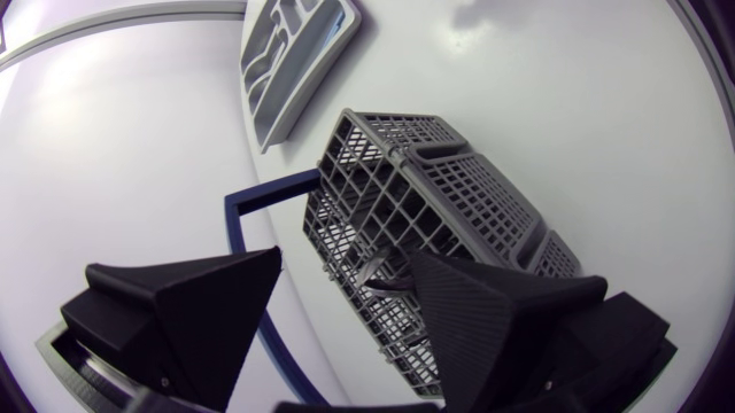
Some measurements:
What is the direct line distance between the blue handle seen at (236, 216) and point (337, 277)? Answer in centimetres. about 11.7 cm
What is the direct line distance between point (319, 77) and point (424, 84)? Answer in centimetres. about 18.7 cm
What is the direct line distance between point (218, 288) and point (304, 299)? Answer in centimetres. about 65.8 cm
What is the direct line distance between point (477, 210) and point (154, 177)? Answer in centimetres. about 78.9 cm
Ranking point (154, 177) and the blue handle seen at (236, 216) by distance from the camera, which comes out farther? point (154, 177)
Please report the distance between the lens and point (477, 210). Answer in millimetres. about 153 mm
